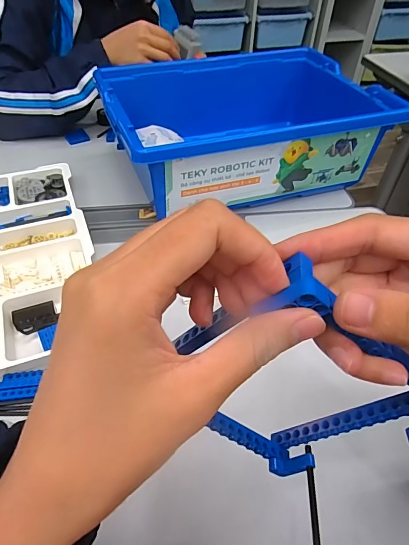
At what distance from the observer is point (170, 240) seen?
0.398ft

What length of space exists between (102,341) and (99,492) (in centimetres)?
4.7

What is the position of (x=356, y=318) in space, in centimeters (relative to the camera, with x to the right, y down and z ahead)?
(5.6, 1.7, 13.8)

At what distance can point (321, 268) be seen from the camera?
171 millimetres

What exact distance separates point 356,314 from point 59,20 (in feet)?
2.981

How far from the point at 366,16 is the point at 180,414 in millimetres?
2631

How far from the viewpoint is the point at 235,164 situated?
527 mm

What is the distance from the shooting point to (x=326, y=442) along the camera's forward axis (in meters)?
0.355

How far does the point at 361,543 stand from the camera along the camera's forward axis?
1.010 ft

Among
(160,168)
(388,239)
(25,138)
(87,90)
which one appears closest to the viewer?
(388,239)

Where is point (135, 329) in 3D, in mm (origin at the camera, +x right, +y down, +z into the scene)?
(-21, 18, 114)

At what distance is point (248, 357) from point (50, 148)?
0.751 m

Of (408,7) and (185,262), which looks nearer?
(185,262)

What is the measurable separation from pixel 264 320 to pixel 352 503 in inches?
11.33

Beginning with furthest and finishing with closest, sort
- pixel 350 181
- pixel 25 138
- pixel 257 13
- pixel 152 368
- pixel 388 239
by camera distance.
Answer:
pixel 257 13 → pixel 25 138 → pixel 350 181 → pixel 388 239 → pixel 152 368

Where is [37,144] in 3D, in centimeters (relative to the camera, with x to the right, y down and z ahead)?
(-33.4, -25.4, 76.5)

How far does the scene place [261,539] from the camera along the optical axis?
0.307 m

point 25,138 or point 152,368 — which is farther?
point 25,138

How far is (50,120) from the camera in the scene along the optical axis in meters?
0.726

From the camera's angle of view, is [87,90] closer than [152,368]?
No

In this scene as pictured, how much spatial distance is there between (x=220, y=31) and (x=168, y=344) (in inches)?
91.22

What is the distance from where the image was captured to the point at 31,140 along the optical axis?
0.774 meters

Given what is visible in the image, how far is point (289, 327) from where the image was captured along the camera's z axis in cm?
13.9
